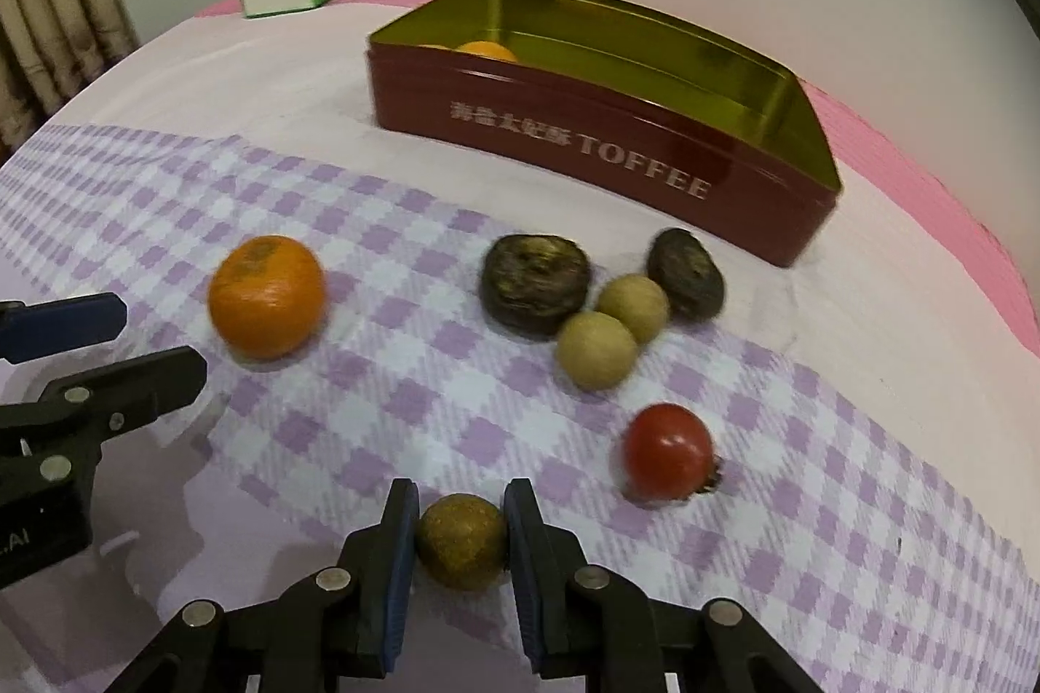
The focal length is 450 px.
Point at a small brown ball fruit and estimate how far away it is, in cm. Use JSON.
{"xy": [597, 349], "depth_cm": 12.8}
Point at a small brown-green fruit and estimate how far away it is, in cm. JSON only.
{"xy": [460, 540], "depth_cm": 10.1}
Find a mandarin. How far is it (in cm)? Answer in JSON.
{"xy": [266, 293], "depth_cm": 12.7}
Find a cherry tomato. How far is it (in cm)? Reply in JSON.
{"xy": [670, 461], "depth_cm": 11.2}
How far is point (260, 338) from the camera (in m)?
0.131
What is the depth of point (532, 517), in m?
0.097
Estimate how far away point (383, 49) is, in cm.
16.7
